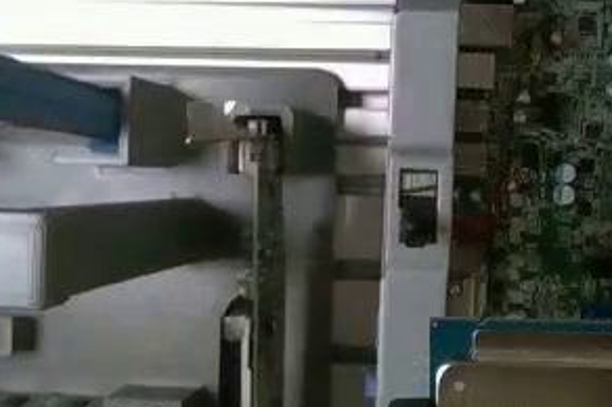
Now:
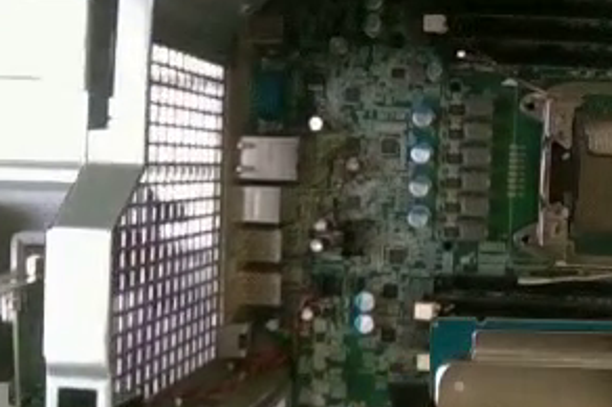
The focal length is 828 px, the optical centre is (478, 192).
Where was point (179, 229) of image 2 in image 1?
hidden
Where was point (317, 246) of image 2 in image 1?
[521, 118]
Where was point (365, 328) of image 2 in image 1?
[565, 199]
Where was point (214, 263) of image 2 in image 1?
hidden
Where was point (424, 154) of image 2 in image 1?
out of view
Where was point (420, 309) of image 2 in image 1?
out of view
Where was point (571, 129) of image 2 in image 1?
out of view
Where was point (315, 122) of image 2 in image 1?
out of view
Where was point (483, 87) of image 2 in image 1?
out of view
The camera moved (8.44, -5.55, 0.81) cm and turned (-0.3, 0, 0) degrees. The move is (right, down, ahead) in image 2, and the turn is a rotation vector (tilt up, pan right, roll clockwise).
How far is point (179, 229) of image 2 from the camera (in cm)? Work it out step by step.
Same point in image 1: hidden, so can't triangulate
Estimated depth: about 26.6 cm
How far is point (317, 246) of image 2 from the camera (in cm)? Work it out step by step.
Same point in image 1: (521, 118)
Lens distortion: small
Without the rotation = (521, 118) rotated by (0.3, 0, 0) degrees = (521, 114)
Disparity in x = 521 - 317 = 204 px
Pixels from centre = 521 - 478 = 43 px
Depth = (focal length * move right - pixels from centre * move ahead) / disparity = (828 * 8.44 - 43 * 0.81) / 204 = (6988.32 - 34.83) / 204 = 6953.49 / 204 = 34.1 cm
